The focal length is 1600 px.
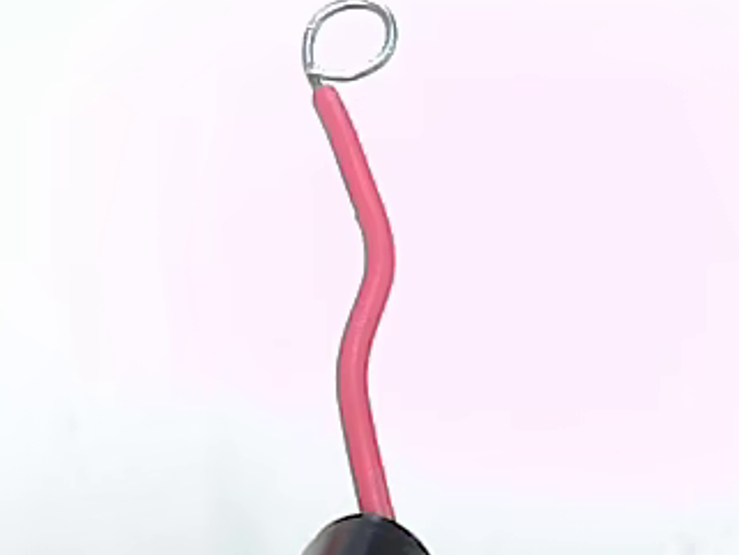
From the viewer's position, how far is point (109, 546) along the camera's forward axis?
8.84 inches

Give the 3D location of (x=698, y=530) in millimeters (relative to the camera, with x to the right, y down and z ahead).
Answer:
(47, 37, 223)

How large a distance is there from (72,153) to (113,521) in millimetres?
61

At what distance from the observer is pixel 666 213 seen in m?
0.24

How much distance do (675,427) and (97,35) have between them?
0.374ft

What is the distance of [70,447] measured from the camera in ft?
0.76

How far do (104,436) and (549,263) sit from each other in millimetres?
72

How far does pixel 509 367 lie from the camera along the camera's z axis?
23.4cm

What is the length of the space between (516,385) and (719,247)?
0.04m

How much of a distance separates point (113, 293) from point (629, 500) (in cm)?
8.3

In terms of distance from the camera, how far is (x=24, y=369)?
23.6 cm

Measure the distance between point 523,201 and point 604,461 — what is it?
4.3 centimetres

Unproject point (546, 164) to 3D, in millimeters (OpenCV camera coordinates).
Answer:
(28, -18, 247)

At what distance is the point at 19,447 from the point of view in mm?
231

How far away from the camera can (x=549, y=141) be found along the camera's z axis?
0.815 feet

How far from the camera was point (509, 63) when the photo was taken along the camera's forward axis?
0.25 metres

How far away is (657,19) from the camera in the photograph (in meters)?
0.26

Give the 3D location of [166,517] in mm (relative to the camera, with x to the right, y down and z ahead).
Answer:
(-30, 35, 226)
